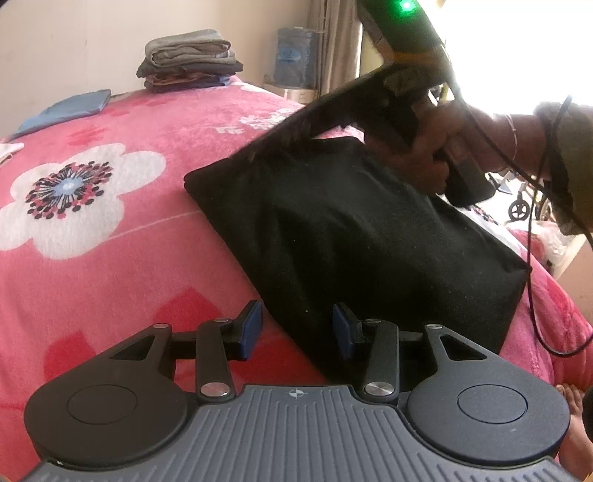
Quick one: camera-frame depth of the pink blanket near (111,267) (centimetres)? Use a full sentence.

Looking through the camera, the pink blanket near (111,267) is about 16.8 cm away.

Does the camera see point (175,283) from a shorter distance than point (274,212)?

Yes

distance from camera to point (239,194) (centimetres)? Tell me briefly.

Point (239,194) lies at roughly 23.2 cm from the camera.

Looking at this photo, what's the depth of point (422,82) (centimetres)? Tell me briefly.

Point (422,82) appears at a camera distance of 13.8 cm.

